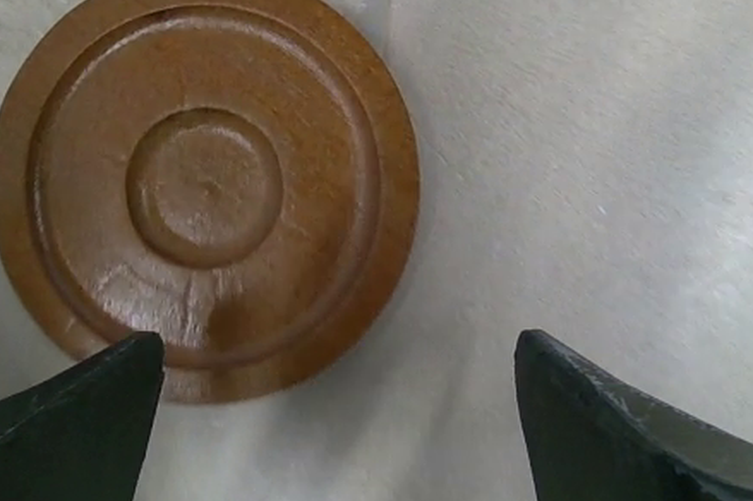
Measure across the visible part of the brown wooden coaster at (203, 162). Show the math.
Actual size ≈ 11.0 cm
Edge pixels: (7, 92), (402, 268)
Size in pixels = √((402 - 7)² + (268 - 92)²) = 432 px
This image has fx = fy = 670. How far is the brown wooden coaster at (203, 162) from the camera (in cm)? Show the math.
Distance from the camera = focal length · actual size / size in pixels = 670 · 11.0 / 432 = 17.1 cm
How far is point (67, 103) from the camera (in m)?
0.17
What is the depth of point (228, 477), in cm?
17.9
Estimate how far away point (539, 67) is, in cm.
17.1
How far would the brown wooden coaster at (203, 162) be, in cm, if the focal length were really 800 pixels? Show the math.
Distance from the camera = focal length · actual size / size in pixels = 800 · 11.0 / 432 = 20.4 cm
